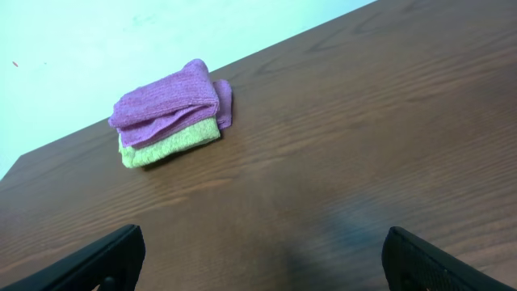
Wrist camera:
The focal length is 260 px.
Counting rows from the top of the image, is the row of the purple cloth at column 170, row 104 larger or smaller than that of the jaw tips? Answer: smaller
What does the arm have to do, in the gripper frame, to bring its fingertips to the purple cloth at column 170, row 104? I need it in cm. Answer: left by 12.3, down by 3.4 and forward by 27.3
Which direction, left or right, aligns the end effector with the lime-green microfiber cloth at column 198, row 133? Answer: left
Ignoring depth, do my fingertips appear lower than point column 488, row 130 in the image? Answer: yes
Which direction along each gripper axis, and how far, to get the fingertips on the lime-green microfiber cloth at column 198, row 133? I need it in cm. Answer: left by 9.0, down by 7.8 and forward by 27.5
